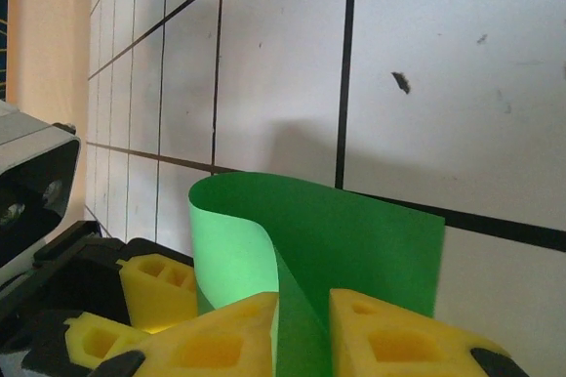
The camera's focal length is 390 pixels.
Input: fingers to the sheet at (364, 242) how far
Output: around 27 millimeters
